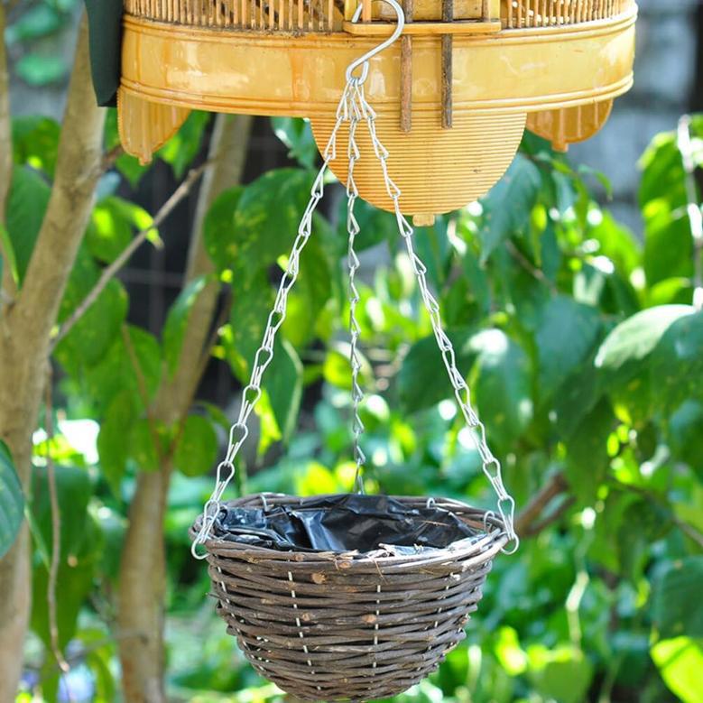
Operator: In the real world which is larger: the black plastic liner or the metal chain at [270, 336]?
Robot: metal chain
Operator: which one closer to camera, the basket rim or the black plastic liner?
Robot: basket rim
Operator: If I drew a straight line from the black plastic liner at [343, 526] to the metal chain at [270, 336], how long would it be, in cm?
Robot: 24
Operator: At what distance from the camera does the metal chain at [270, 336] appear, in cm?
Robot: 154
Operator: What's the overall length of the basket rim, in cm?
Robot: 25
